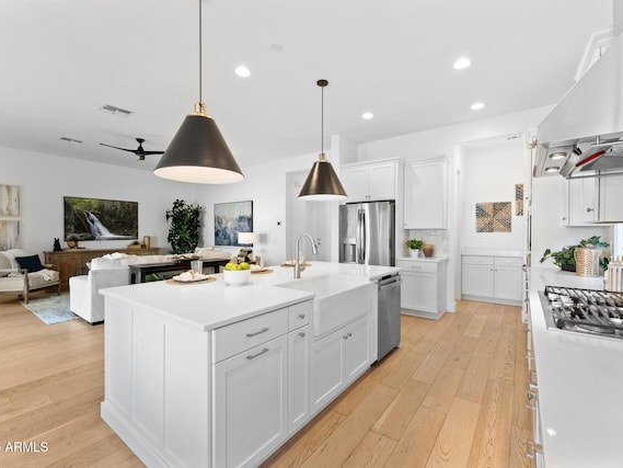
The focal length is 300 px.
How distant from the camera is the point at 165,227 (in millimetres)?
8260

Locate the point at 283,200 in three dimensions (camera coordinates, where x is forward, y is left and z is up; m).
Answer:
(6.74, 0.64, 0.77)

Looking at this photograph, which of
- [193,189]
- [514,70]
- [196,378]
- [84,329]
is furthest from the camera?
[193,189]

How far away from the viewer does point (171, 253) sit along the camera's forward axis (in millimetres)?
8414

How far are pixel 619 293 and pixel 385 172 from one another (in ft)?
10.5

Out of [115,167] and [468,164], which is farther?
[115,167]

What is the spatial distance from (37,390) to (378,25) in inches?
157

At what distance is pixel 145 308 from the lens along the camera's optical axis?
1.64 meters

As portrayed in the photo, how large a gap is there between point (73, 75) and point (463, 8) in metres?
3.65

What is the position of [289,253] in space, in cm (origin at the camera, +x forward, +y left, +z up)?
(676, 49, -45)

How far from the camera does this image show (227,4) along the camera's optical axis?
2.11m

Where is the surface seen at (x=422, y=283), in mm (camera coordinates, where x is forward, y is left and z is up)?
(4215, -1602, -711)

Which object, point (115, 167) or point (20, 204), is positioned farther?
point (115, 167)

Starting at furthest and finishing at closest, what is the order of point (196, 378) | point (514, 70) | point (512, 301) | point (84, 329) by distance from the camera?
point (512, 301) → point (84, 329) → point (514, 70) → point (196, 378)

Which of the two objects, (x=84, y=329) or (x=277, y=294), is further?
(x=84, y=329)

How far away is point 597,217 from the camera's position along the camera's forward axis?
1.96 meters

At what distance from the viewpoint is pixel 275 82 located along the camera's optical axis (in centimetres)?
326

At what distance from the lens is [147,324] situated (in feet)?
5.41

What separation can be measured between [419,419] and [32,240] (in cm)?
760

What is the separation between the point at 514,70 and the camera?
2.94m

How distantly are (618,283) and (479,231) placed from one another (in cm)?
380

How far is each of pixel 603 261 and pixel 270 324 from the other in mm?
3091

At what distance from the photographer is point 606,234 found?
9.85 ft
